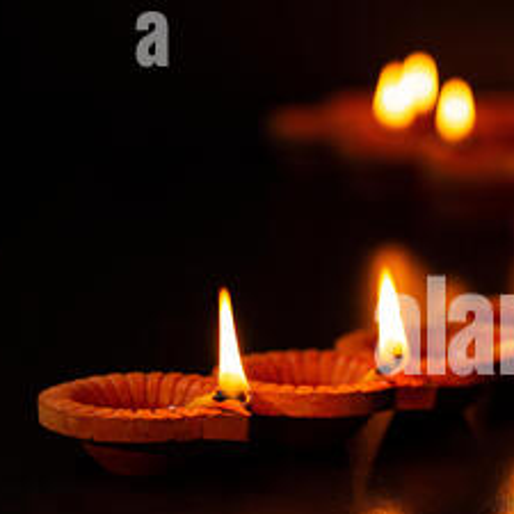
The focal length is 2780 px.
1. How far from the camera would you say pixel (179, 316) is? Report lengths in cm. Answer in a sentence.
From the lens, pixel (179, 316) is about 119.5 cm away.
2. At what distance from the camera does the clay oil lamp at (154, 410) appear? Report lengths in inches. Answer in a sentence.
The distance from the camera to the clay oil lamp at (154, 410) is 38.4 in.
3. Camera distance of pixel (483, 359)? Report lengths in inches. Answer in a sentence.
Pixel (483, 359) lies at roughly 40.5 in from the camera.
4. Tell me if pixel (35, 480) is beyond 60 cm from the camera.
yes
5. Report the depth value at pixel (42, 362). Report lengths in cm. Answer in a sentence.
From the lens, pixel (42, 362) is about 111.1 cm away.
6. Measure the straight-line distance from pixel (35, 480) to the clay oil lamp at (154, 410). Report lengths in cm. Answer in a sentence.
The distance separating pixel (35, 480) and the clay oil lamp at (154, 410) is roughly 4.8 cm.
